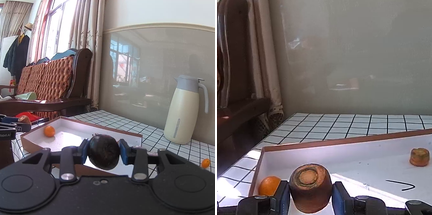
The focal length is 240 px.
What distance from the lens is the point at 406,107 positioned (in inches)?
27.40

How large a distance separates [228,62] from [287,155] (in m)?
0.360

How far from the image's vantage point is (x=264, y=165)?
378 millimetres

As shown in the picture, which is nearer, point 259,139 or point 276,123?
point 259,139

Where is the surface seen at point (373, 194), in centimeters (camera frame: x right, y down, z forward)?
(7.1, 12.3, 31.9)

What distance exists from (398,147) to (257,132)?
1.516 feet

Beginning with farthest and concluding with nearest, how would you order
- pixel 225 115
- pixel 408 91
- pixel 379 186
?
pixel 408 91, pixel 225 115, pixel 379 186

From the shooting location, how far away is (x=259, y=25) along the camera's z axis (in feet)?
2.301

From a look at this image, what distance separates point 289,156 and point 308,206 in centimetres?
26.8

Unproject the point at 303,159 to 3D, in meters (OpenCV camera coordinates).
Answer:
(-0.036, 0.089, 0.406)

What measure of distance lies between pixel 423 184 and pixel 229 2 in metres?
0.655

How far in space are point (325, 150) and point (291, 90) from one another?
0.414 metres

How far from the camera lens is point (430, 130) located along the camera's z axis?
1.398 ft

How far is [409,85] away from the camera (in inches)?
26.72

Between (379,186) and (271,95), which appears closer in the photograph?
(379,186)

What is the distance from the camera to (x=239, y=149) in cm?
60.5

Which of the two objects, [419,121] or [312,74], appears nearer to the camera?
[419,121]

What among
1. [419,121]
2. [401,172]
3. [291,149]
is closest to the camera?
[401,172]

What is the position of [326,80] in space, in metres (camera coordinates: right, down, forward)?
(0.007, -0.085, 0.745)

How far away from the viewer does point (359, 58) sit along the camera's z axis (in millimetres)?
700

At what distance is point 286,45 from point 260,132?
292mm

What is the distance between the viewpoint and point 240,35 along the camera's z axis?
0.660 metres

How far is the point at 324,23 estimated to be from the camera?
70.1 centimetres
